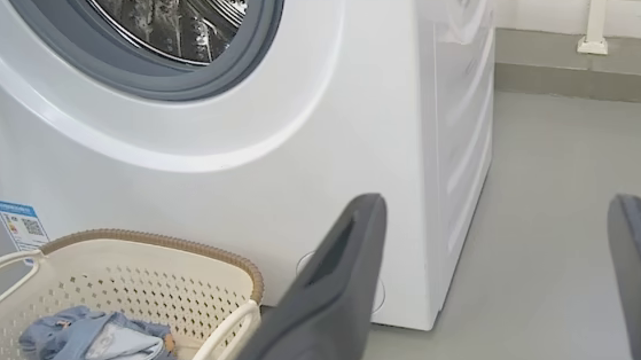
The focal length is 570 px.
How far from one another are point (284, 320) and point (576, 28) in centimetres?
139.3

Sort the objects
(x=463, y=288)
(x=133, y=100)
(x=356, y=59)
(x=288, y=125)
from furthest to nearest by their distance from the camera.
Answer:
(x=463, y=288), (x=133, y=100), (x=288, y=125), (x=356, y=59)

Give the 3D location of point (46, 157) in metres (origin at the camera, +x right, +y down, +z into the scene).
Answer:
(-0.303, -0.029, 0.744)

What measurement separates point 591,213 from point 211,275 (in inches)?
21.72

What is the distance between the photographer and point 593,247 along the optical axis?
0.775 meters

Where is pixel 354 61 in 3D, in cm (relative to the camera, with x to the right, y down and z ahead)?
(2.9, -10.4, 50.5)

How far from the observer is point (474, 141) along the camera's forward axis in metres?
0.771

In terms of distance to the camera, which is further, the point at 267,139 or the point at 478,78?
the point at 478,78

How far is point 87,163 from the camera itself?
0.725 metres

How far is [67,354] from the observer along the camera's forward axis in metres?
0.625

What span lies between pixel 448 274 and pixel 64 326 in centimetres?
41.7

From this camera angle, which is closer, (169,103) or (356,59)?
(356,59)

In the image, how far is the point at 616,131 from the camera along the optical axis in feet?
3.379

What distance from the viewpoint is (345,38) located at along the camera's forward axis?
1.630ft

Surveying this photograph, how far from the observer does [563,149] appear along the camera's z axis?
39.27 inches

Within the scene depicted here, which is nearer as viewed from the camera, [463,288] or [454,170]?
[454,170]

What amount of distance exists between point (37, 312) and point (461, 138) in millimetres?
507

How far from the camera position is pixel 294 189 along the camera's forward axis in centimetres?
62.4

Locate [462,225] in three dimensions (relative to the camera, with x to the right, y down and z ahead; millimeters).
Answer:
(195, 65, 788)

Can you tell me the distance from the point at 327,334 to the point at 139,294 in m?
0.725

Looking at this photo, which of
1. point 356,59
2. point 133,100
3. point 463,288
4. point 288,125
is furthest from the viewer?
point 463,288

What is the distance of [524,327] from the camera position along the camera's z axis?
26.94 inches

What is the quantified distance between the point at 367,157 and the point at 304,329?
0.487 meters
